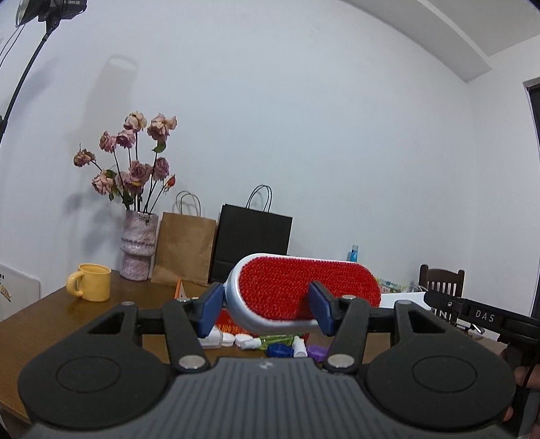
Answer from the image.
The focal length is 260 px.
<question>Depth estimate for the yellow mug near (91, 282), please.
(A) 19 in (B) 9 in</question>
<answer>(A) 19 in</answer>
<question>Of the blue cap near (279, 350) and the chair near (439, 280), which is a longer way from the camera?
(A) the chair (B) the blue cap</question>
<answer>(A) the chair</answer>
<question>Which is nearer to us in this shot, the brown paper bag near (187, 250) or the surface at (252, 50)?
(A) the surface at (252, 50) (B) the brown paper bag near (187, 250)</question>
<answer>(B) the brown paper bag near (187, 250)</answer>
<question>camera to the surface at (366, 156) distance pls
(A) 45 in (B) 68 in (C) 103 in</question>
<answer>(A) 45 in</answer>
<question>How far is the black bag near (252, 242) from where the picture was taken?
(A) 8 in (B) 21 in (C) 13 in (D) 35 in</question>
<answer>(D) 35 in</answer>
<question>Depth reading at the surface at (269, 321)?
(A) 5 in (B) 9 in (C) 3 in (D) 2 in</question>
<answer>(A) 5 in</answer>
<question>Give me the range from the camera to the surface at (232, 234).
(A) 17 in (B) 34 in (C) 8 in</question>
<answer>(B) 34 in</answer>
